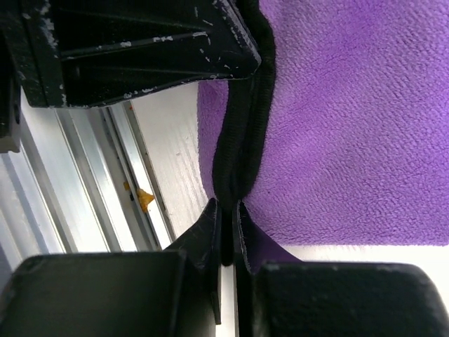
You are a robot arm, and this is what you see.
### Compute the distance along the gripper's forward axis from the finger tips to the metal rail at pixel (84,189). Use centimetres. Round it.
2cm.

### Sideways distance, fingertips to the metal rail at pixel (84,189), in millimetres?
Left by 88mm.

